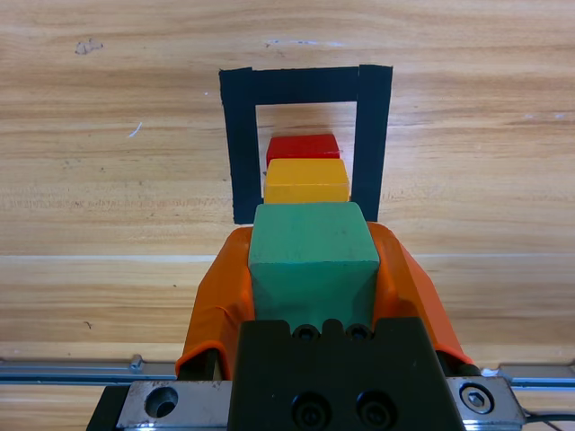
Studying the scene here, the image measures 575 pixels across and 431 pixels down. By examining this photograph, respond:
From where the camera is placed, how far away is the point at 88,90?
21.7 cm

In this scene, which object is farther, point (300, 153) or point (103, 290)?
point (103, 290)

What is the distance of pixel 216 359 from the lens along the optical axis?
0.087 metres

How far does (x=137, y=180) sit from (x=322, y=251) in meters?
0.174

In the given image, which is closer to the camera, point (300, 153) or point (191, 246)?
point (300, 153)

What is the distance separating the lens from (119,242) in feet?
0.874

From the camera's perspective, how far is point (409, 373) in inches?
2.68

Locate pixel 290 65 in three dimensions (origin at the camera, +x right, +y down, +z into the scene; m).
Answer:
(0.002, -0.090, 0.207)

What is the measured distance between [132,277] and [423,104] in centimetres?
24.6

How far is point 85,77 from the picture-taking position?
0.214 meters

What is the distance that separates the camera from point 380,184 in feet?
0.784

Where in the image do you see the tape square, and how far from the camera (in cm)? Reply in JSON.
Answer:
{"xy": [241, 153], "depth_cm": 23.2}

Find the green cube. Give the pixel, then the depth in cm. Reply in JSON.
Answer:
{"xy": [313, 260], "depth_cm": 11.4}

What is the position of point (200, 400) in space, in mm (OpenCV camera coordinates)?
(-18, 39, 75)

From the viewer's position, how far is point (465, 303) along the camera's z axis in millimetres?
282

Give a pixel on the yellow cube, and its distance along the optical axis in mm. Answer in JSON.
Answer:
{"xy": [306, 180], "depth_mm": 160}

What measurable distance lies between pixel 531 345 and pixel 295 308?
0.282 m

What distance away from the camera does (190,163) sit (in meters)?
0.237

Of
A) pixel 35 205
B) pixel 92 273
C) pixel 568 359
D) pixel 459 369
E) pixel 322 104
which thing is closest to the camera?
pixel 459 369

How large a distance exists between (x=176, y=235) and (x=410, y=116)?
18.1cm
